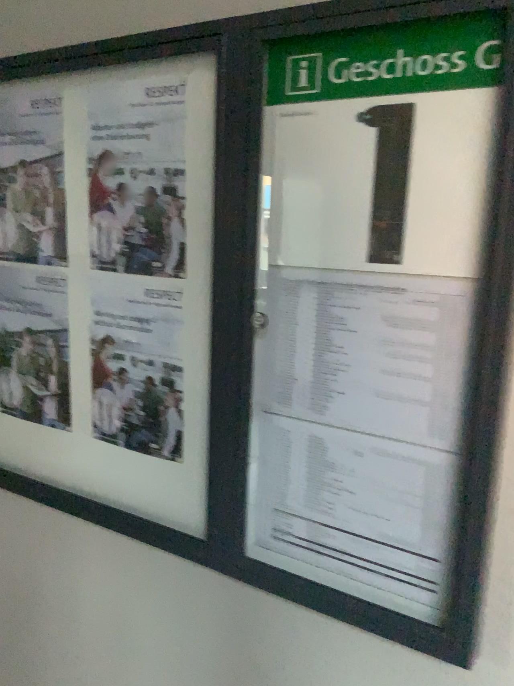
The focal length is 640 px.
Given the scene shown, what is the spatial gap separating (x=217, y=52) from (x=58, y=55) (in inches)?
18.7

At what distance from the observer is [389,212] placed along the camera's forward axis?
3.74 feet

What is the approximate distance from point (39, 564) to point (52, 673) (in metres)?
0.33

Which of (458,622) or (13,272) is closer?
(458,622)

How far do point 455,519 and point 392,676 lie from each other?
0.38 m

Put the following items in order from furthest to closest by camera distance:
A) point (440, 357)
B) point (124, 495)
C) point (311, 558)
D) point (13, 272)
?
point (13, 272) → point (124, 495) → point (311, 558) → point (440, 357)

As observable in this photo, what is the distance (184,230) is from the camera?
140 cm

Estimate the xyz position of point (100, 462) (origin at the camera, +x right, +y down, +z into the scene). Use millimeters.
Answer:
(-404, 308, 1648)

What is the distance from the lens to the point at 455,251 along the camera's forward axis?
1087 millimetres

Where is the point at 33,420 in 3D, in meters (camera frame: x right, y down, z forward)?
(-0.62, 0.21, 1.76)

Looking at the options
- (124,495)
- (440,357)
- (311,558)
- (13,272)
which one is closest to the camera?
(440,357)

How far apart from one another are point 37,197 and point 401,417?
107cm

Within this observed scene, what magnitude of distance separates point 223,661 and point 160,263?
94 cm

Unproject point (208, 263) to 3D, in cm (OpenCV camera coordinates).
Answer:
(-10, -17, 137)

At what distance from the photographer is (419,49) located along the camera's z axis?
108 cm

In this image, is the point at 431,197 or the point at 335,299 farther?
the point at 335,299

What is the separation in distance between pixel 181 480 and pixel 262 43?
954mm

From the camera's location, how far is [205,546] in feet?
4.70

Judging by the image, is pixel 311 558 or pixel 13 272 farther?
pixel 13 272

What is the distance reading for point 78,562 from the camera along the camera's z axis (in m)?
1.76

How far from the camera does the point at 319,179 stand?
3.98 ft

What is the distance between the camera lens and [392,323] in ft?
3.84

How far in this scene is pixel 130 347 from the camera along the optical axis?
152 centimetres
